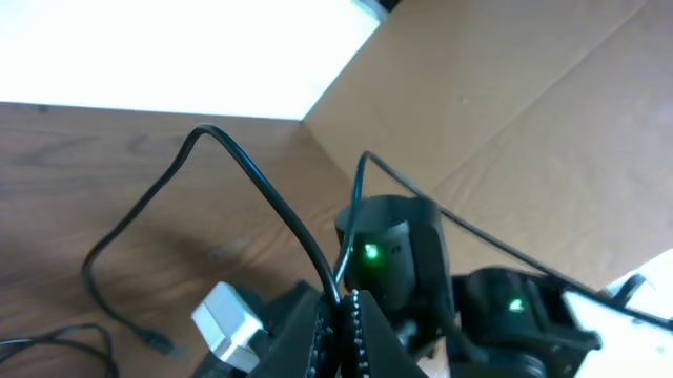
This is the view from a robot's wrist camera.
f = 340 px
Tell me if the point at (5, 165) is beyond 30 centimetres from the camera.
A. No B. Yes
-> B
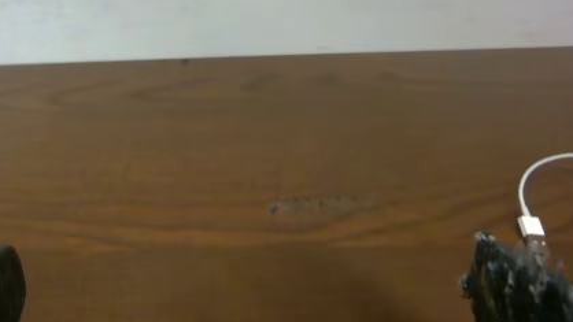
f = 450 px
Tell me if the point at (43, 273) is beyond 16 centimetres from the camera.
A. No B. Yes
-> B
